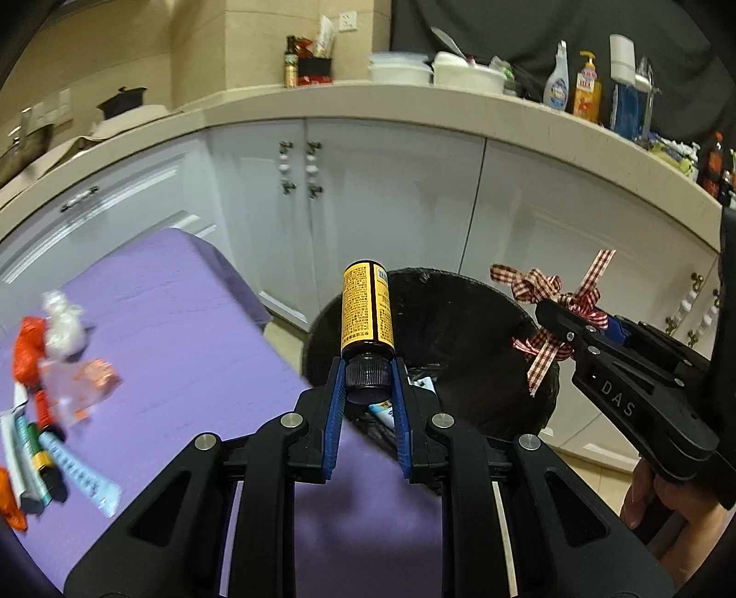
<question>How far off is the point at (x=480, y=213) from whoever took this picture, in cm? No need to be exact.</question>
<answer>41 centimeters</answer>
<question>Find out if the point at (x=531, y=412) is farther than 59 centimeters from the camera
Write 1 for yes and 0 for no.</question>
<answer>0</answer>
<question>Estimate how far from the lens the point at (x=343, y=468) is. Give it in cm. No need to be exact.</question>
<answer>13 centimeters</answer>
<question>Need depth of the point at (x=218, y=390) from the camera. Give it in cm. No need to be exact.</question>
<answer>16 centimeters</answer>
<question>Looking at this photo, is the point at (x=438, y=229) farther from the camera than the point at (x=219, y=237)? Write 1 for yes and 0 for no.</question>
<answer>0</answer>
<question>What's the depth of the point at (x=398, y=255) in this frame, in cm? No need to be exact.</question>
<answer>54 centimeters</answer>
<question>How long would a straight line from the point at (x=531, y=412) to the point at (x=398, y=255) be, in cm? No need to be exact.</question>
<answer>37 centimeters</answer>
